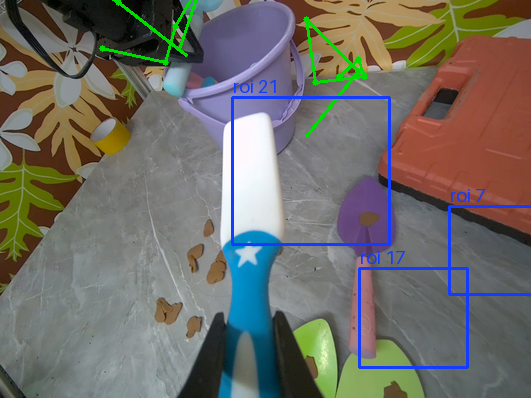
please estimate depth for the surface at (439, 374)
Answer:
23.9 cm
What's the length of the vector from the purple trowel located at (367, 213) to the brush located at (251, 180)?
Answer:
25.4 cm
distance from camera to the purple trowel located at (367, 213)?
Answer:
32.9 cm
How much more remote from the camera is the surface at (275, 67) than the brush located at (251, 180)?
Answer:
17.3 cm
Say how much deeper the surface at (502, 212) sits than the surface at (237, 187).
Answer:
13.2 cm
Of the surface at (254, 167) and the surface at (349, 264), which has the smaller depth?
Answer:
The surface at (254, 167)
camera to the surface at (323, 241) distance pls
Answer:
33.0 cm
